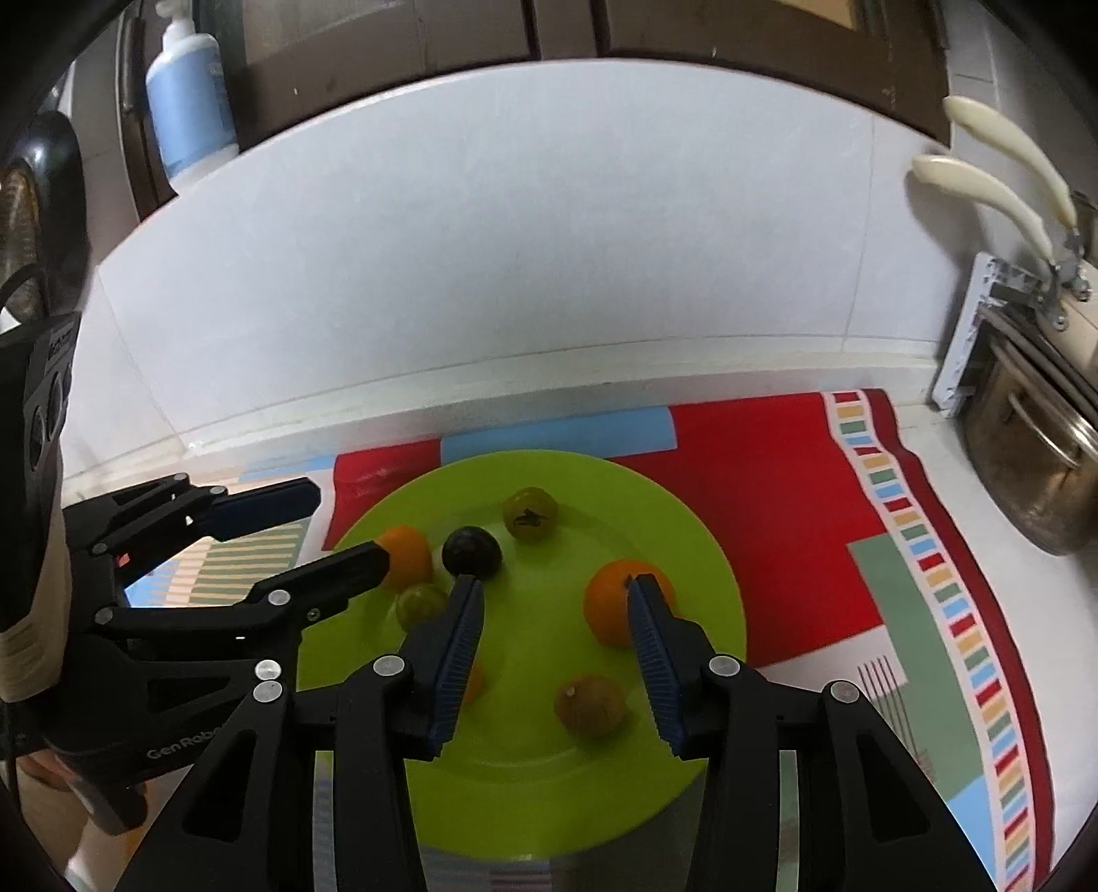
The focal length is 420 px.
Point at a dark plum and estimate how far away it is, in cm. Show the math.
Position in the image: (471, 551)
Opposite edges: (442, 547), (502, 558)
Size in pixels = sqrt((502 - 442)^2 + (558 - 547)^2) = 61 px
Real size ≈ 3.2 cm
Distance = focal length * real size / size in pixels = 420 * 3.2 / 61 = 22.0 cm
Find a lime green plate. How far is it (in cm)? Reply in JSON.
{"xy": [694, 536], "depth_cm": 20.6}
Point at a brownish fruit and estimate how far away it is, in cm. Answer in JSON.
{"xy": [591, 704], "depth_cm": 14.5}
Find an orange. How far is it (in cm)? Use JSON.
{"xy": [409, 556], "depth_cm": 20.2}
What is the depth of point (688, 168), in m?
0.187
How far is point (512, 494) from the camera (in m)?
0.230
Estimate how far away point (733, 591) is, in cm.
18.0
